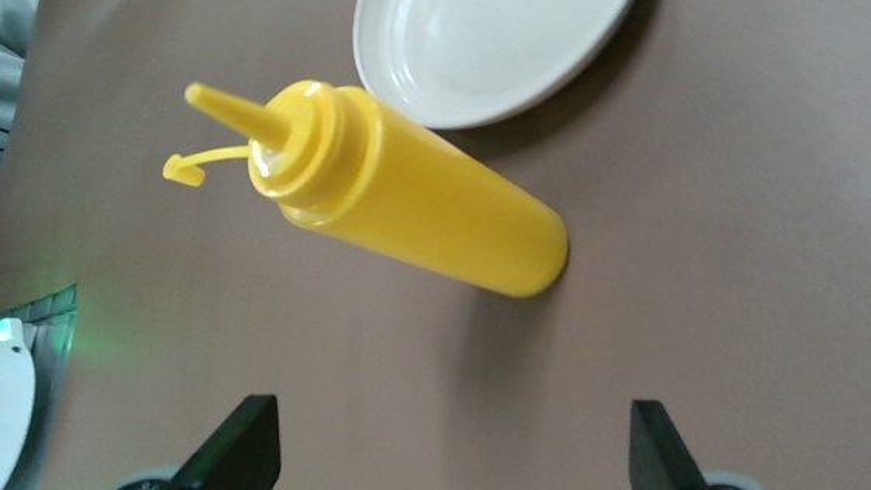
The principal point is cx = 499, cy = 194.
Starting at the gripper's fingertips, how far do you go along each camera axis (x right, y down, z forward) to get to the yellow bottle? Answer in cm as x, y, z.
-1.8, -5.8, 3.3
